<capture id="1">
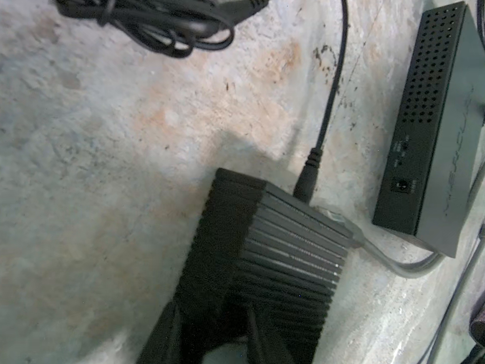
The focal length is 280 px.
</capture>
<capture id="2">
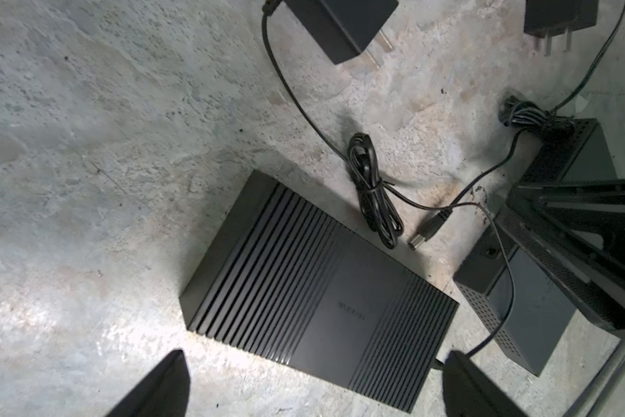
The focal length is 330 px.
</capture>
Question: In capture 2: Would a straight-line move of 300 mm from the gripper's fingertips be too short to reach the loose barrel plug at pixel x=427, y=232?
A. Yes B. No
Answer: B. No

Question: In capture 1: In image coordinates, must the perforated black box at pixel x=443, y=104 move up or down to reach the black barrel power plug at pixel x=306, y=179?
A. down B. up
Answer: A. down

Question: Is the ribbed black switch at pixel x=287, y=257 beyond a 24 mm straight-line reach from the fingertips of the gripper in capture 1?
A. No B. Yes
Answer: B. Yes

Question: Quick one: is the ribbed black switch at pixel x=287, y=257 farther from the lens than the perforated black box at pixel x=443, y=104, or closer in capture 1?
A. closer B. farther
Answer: A. closer

